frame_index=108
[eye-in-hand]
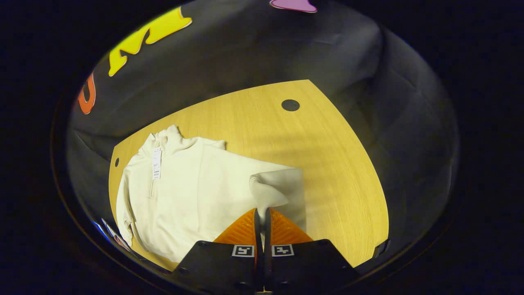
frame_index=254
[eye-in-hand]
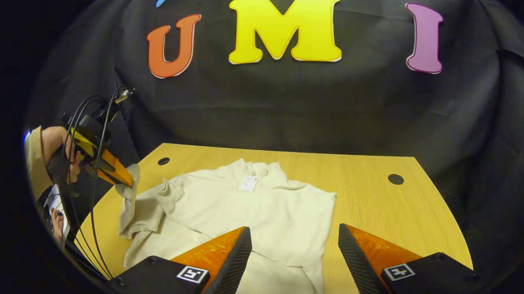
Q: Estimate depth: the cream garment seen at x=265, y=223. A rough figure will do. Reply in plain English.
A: About 0.38 m from the camera.
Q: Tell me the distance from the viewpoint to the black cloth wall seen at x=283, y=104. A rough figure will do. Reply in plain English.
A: It's about 0.59 m away.
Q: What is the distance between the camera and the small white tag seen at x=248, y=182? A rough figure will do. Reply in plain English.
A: The camera is 0.52 m from the small white tag seen at x=248, y=182.
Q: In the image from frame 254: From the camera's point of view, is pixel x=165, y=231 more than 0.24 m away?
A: yes
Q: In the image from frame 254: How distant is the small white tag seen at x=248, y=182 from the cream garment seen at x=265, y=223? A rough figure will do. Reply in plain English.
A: It's about 0.17 m.
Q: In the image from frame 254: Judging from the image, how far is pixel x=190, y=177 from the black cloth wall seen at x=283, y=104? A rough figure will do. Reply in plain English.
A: Roughly 0.41 m.
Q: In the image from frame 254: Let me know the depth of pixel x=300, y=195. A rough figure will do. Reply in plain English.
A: The camera is 0.46 m from pixel x=300, y=195.
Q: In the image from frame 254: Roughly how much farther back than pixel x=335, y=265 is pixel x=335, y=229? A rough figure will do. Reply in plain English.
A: About 0.09 m.
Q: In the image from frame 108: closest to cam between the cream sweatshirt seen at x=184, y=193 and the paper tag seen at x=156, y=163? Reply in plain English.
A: The cream sweatshirt is closest.
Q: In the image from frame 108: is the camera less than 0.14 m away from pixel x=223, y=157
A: no
